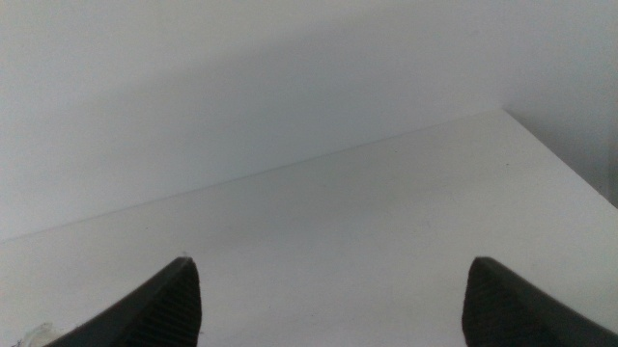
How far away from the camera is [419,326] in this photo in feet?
1.083

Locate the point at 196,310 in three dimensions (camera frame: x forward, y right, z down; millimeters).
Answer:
(116, -28, 36)

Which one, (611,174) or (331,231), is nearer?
(331,231)

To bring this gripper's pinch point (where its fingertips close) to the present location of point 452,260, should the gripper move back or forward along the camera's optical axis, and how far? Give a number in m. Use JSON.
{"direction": "forward", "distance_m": 0.261}

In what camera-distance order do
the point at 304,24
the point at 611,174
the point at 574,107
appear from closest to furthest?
1. the point at 304,24
2. the point at 574,107
3. the point at 611,174

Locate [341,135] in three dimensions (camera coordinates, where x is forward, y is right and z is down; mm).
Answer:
(640, 57, -59)

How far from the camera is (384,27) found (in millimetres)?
565

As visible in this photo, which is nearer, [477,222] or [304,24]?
[477,222]

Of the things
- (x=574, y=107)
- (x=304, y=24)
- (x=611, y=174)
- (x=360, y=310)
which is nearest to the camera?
(x=360, y=310)

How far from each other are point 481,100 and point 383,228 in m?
0.279

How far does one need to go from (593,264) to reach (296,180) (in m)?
0.372

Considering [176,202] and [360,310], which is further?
[176,202]

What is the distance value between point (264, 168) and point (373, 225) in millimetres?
258

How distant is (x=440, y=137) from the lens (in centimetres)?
59.9

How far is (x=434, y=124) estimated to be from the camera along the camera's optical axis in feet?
2.065

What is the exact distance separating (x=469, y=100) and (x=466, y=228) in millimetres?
263

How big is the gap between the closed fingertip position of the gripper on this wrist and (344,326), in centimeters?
25.2

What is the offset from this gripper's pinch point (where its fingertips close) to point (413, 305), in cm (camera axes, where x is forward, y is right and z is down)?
(23.1, 8.2, 7.2)

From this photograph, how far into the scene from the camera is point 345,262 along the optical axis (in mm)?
422

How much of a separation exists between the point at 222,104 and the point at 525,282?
1.844 ft

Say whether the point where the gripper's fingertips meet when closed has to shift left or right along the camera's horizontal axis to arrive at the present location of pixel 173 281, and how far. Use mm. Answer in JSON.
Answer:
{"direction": "left", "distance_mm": 37}

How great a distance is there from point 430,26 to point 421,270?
335 mm

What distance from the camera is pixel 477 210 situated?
43.1cm

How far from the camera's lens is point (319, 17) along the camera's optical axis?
561 millimetres

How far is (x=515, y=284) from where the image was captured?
0.098 metres

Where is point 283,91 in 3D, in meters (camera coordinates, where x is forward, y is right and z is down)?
(0.610, -0.027, -0.119)

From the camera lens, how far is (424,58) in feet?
1.911
